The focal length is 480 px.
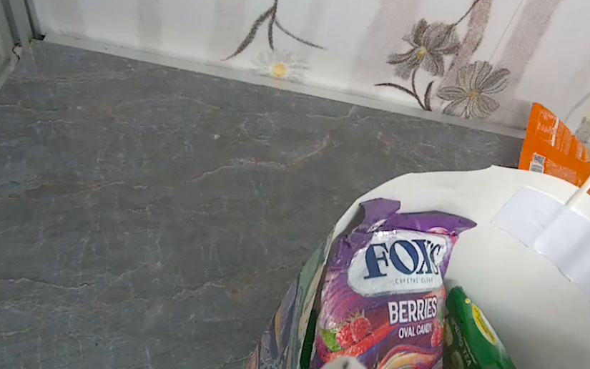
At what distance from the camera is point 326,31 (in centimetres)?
61.6

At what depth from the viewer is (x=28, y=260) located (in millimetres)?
458

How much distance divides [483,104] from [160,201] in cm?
47.2

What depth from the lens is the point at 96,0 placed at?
1.961 ft

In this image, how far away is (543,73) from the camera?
0.635 meters

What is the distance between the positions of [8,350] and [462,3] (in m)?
0.566

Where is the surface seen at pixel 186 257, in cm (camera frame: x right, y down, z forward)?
(-9.8, 6.3, 48.4)

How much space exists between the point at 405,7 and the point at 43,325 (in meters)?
0.489

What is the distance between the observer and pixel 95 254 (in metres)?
0.470

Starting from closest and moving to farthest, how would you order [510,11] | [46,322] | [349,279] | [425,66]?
[349,279], [46,322], [510,11], [425,66]

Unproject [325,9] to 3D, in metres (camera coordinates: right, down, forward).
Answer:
(0.042, -0.209, 0.592)

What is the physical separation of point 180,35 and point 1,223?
0.290m

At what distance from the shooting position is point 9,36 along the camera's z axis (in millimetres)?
581

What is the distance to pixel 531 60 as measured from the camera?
2.041ft

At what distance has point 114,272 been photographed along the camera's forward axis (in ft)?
1.527

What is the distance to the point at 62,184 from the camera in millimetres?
502

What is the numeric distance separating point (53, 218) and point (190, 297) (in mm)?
144

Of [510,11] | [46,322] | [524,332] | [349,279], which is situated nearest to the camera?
[349,279]

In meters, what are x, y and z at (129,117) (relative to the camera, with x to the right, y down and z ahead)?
(-0.178, -0.073, 0.559)

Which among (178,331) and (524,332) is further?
(178,331)

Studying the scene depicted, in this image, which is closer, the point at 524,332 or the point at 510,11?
the point at 524,332

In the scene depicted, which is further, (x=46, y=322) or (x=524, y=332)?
(x=46, y=322)

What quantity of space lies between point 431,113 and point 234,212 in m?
0.333
